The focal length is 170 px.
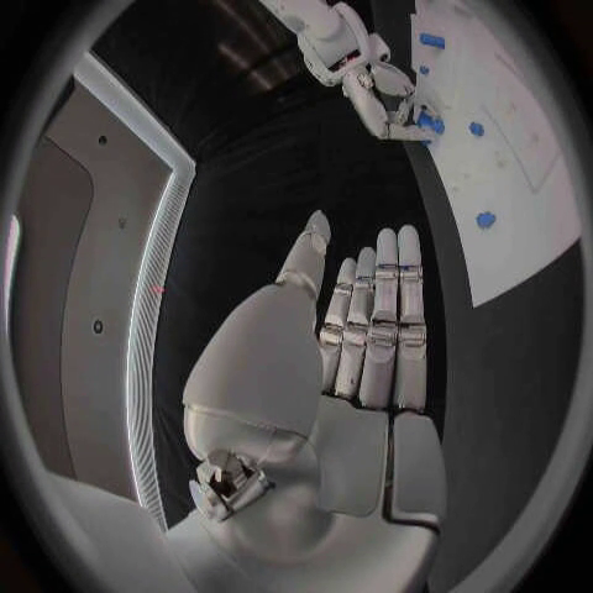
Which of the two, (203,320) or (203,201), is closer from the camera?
(203,320)

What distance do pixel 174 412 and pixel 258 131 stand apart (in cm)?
189.2

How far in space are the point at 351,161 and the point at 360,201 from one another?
10.11 inches

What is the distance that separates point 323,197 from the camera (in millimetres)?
805

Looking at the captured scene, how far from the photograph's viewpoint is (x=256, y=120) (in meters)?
1.267

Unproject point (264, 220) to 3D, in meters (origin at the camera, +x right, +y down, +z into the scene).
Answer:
(-0.193, -0.345, 0.900)

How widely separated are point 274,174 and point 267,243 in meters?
0.436

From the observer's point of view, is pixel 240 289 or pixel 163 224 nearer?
pixel 240 289

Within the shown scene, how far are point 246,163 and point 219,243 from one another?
1.967 feet

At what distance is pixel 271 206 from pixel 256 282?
1.230ft

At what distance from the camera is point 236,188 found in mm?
1085

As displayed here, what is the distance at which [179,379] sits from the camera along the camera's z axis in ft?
2.762

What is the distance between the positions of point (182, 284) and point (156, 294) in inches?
12.96

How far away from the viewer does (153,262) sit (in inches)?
42.37

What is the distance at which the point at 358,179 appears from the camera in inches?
29.78

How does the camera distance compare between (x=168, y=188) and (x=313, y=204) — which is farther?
(x=168, y=188)

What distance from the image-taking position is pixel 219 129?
1.292 m

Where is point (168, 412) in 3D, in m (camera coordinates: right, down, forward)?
(-0.863, 0.608, 0.813)

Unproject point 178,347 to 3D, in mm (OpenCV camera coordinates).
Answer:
(-780, 263, 905)

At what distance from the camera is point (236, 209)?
101.5 centimetres

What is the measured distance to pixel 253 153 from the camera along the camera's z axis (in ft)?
3.743
